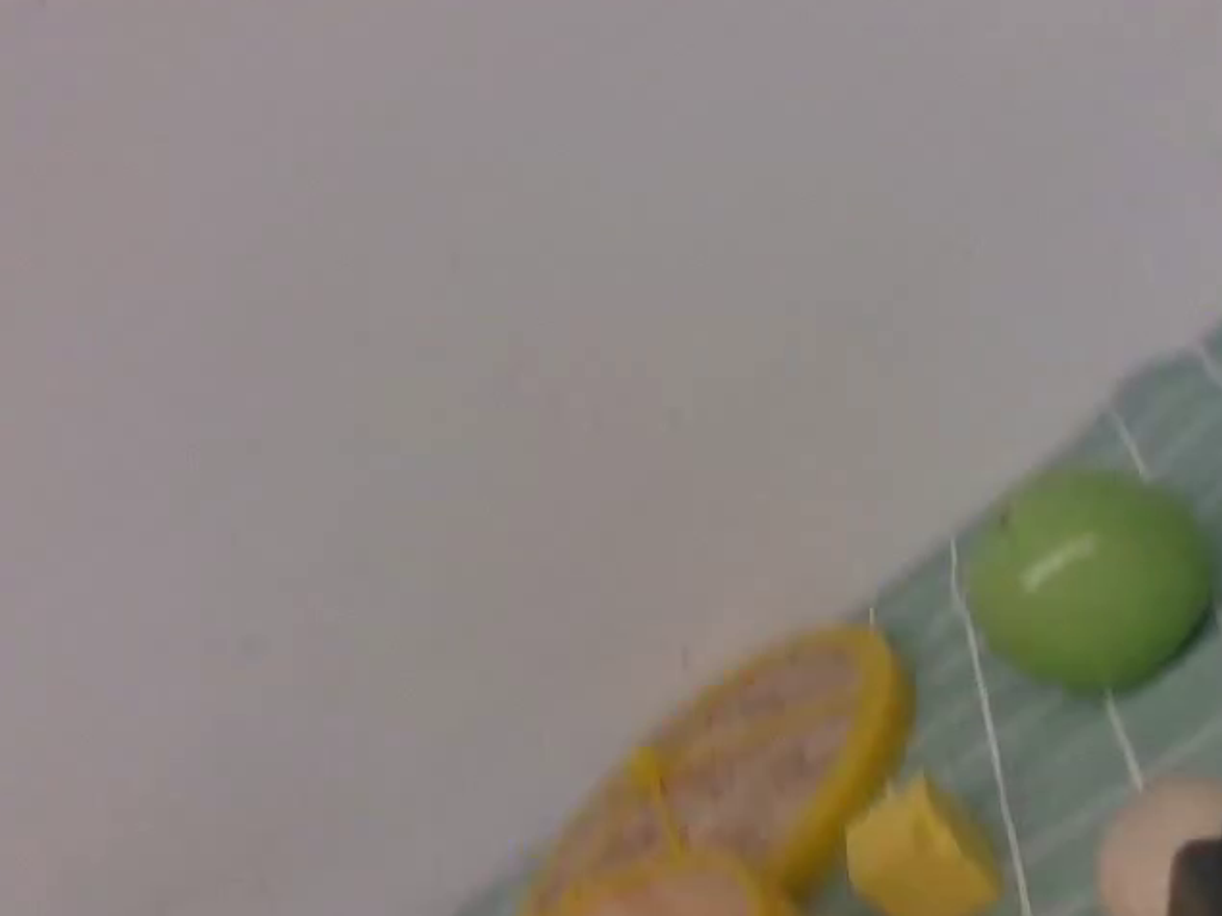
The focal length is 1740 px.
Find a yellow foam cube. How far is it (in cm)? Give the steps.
Position in the image: (918, 855)
Edge pixels: (872, 901), (971, 822)
Span in pixels = sqrt((971 - 872)**2 + (901 - 822)**2) = 127 px
True span ~ 3.5 cm
Distance from the camera = focal length * true span / span in pixels = 1740 * 3.5 / 127 = 48.0 cm
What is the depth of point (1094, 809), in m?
0.474
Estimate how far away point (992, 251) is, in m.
0.612
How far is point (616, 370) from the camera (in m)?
0.628
